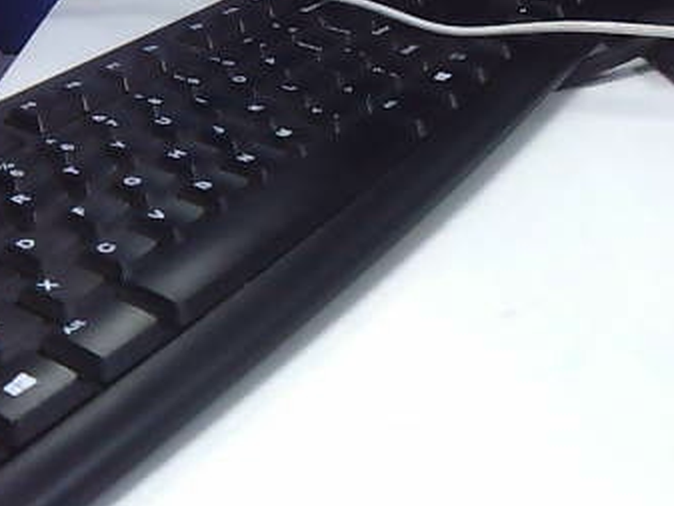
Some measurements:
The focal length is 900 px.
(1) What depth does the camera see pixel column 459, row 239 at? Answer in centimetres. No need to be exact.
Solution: 28cm
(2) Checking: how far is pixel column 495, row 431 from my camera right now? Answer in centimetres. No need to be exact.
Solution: 21cm
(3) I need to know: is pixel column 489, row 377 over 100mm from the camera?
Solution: Yes
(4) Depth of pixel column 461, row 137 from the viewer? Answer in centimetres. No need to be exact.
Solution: 30cm
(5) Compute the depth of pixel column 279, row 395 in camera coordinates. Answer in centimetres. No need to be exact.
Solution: 23cm
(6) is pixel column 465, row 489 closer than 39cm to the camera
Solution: Yes
